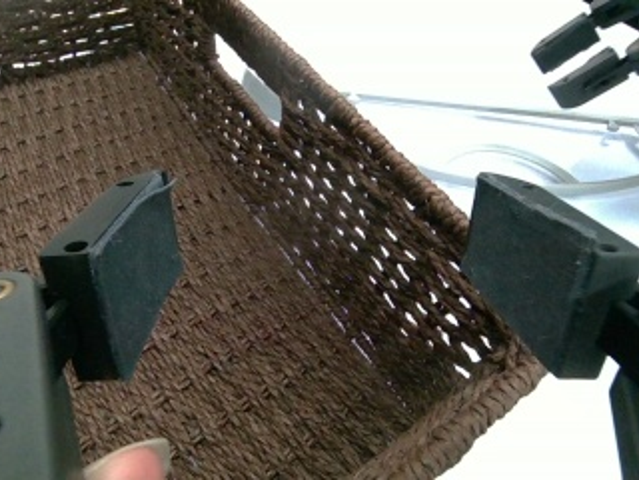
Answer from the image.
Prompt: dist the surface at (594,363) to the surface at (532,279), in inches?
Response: About 0.7 inches, straight-line.

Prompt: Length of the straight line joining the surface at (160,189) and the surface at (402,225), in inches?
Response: Somewhere around 3.8 inches.

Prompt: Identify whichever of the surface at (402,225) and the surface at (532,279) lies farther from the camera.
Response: The surface at (402,225), by depth.

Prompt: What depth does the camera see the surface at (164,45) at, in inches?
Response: The depth is 12.4 inches.

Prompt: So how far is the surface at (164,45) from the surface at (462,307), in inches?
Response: Roughly 11.2 inches in a straight line.

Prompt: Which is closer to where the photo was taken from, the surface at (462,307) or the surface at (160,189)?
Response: The surface at (160,189) is closer to the camera.

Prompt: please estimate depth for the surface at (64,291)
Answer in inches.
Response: It's about 2.9 inches away.

